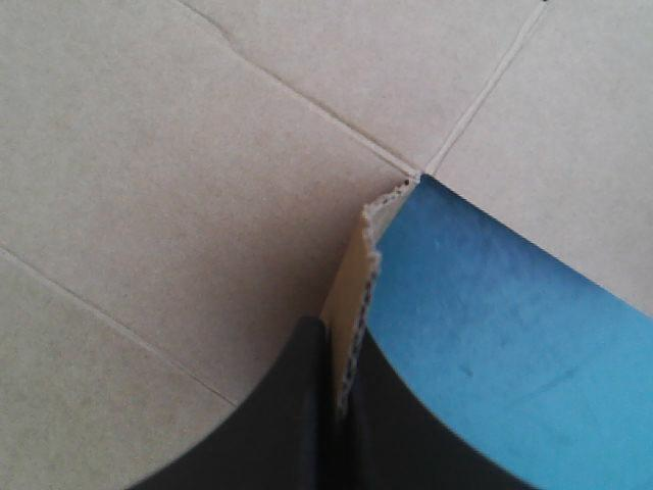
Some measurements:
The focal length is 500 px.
Operator: Would you say the surface at (297, 391) or the surface at (300, 32) is farther from the camera?
Robot: the surface at (300, 32)
Operator: Identify whichever of the surface at (224, 453) and the surface at (77, 55) lies farther from the camera.
Robot: the surface at (77, 55)
Operator: The surface at (141, 207) is how far from the camera (cm)? Spell it out.
Robot: eighteen centimetres
Operator: How much distance separates the camera from the surface at (455, 296) (cm)? Spell it out.
Robot: nineteen centimetres
Operator: what depth is the surface at (135, 467) at
Answer in cm. Spell it out.
Robot: twenty centimetres
Operator: need distance the surface at (135, 467) to the surface at (300, 32)
Answer in cm. Spell it out.
Robot: seventeen centimetres
Operator: How far is the surface at (297, 391) away from the surface at (141, 207) (cm)? Spell it out.
Robot: twelve centimetres
